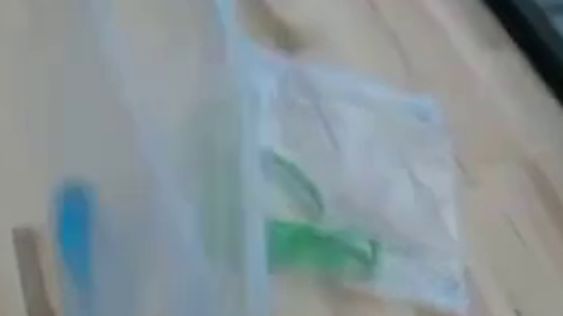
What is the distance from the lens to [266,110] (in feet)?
1.296

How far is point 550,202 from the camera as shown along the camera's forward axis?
1.398 feet

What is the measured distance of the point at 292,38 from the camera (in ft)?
1.479

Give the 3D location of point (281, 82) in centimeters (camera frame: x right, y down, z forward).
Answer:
(-0.2, -4.2, 41.8)

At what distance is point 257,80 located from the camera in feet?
1.351

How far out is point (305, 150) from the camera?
0.385m

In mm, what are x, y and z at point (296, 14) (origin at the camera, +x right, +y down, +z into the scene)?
(7, -89, 470)

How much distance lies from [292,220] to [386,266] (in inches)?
1.97

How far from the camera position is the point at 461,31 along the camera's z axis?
0.522 m

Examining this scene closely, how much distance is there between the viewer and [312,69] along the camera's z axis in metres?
0.436

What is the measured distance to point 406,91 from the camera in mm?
452

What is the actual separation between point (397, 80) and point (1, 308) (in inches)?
11.20

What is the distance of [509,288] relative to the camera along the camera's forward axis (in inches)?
14.44

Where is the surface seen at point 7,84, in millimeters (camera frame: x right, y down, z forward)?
(-136, -37, 343)
